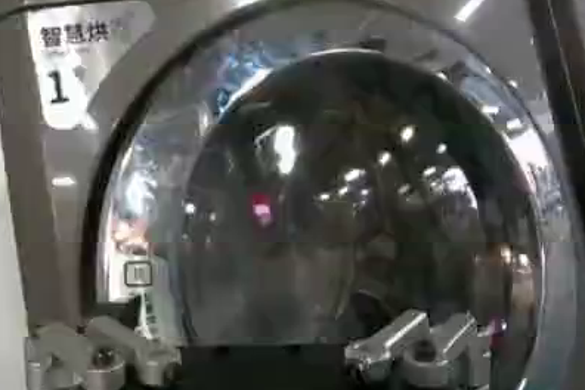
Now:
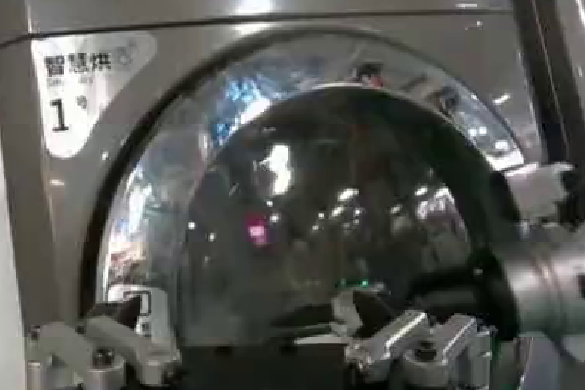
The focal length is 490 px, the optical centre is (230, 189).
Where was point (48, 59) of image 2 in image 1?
[44, 30]
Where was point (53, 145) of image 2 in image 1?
[52, 116]
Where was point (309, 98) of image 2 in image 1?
[311, 64]
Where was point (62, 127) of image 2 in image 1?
[60, 99]
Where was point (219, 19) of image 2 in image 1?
out of view
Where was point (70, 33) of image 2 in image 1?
[66, 3]
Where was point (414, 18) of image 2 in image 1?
out of view
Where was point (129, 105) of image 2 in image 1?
[127, 75]
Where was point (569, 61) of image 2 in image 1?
[579, 28]
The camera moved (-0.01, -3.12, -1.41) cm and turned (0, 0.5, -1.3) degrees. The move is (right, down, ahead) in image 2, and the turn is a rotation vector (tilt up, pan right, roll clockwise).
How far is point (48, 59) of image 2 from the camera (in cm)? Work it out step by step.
Match in image 1: (44, 30)
Lens distortion: small
With the camera's turn undone = (44, 30) rotated by (0, -0.5, 1.3) degrees = (43, 25)
Shift in y = 25 - 59 = -34 px
Pixels from centre = 25 - 189 = -164 px
Depth = (focal length · move down - pixels from centre · move ahead) / shift = (490 · (-3.12) - (-164) · (-1.41)) / (-34) = (-1528.8 - 231.24) / (-34) = -1760.04 / (-34) = 51.8 cm
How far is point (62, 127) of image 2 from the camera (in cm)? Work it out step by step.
Match in image 1: (60, 99)
Lens distortion: small
With the camera's turn undone = (60, 99) rotated by (0, -0.5, 1.3) degrees = (57, 95)
Shift in y = 95 - 127 = -32 px
Pixels from centre = 95 - 189 = -94 px
Depth = (focal length · move down - pixels from centre · move ahead) / shift = (490 · (-3.12) - (-94) · (-1.41)) / (-32) = (-1528.8 - 132.54) / (-32) = -1661.34 / (-32) = 51.9 cm
